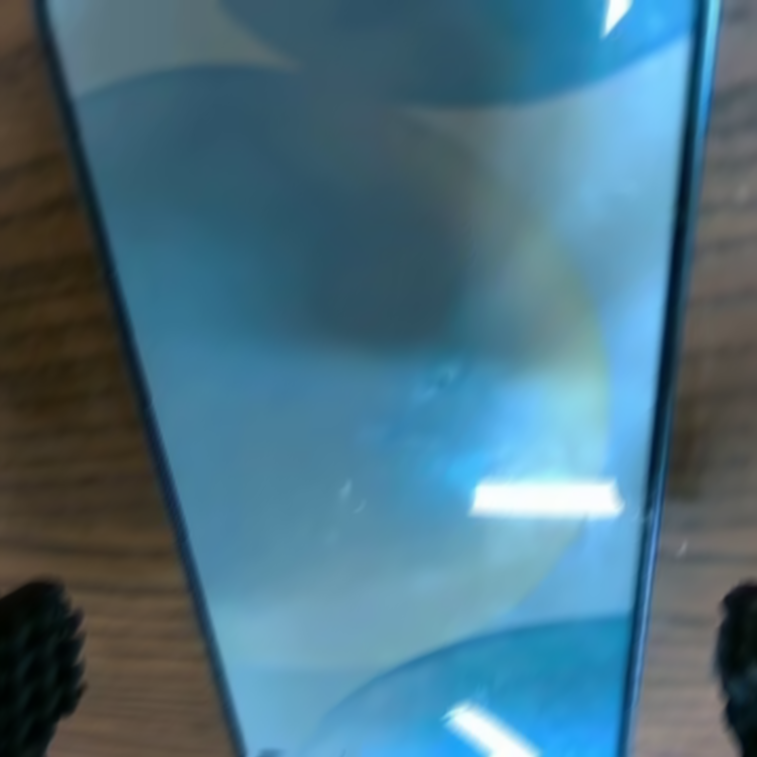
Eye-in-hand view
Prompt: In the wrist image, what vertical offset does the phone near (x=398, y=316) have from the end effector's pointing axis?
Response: Viewed through the wrist-mounted camera, the phone near (x=398, y=316) is displaced vertically from the gripper's boresight by 0.040 m up.

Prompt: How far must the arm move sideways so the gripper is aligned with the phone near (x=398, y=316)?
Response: Relative to the jaws, the side-to-side position of the phone near (x=398, y=316) is 0.004 m to the right.

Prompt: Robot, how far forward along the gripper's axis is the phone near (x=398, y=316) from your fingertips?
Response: Ignoring sideways offset, the phone near (x=398, y=316) is ahead of the fingertips along the tool axis by 0.014 m.

